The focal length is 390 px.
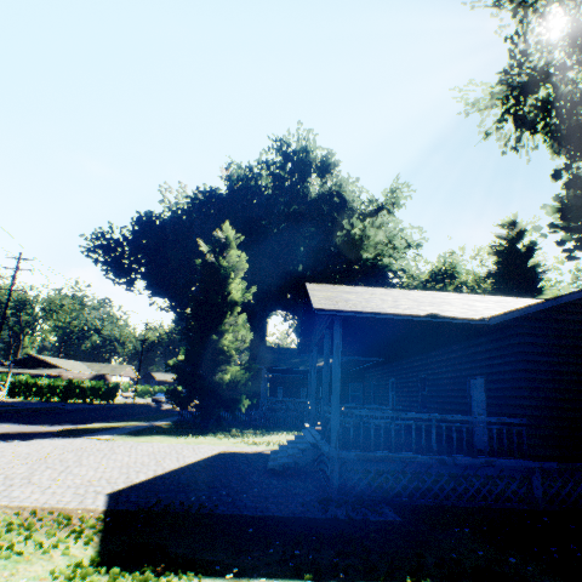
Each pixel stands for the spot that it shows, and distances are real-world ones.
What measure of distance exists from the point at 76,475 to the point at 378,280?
4206 centimetres

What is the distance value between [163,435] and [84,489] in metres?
11.6

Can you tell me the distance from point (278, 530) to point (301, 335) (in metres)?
12.1

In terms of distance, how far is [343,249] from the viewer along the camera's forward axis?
1883 inches

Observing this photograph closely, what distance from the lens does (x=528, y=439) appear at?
959 centimetres

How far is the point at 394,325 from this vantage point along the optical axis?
11380 mm

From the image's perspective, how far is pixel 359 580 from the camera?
5227 millimetres

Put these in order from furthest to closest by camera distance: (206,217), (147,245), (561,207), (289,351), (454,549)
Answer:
(147,245), (206,217), (289,351), (561,207), (454,549)

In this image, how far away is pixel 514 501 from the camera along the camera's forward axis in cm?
924

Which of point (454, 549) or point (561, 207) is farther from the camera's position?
point (561, 207)

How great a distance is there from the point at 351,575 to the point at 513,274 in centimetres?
4554

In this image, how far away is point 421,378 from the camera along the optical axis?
17.8 m

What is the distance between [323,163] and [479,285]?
87.4 feet

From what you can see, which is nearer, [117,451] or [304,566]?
[304,566]

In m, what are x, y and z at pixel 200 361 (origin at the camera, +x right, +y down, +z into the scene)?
(-5.69, 4.48, 24.90)

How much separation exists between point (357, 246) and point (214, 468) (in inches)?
1570

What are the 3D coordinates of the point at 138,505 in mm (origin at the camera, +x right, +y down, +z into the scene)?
(-3118, 4399, 8152)

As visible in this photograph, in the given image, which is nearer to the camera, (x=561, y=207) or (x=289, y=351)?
(x=561, y=207)

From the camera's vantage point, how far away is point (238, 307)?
1033 inches

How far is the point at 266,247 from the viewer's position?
147ft

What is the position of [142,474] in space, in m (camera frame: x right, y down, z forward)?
(-4.11, 5.09, 10.99)

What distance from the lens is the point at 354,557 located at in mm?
5976

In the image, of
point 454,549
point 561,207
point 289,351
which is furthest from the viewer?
point 289,351
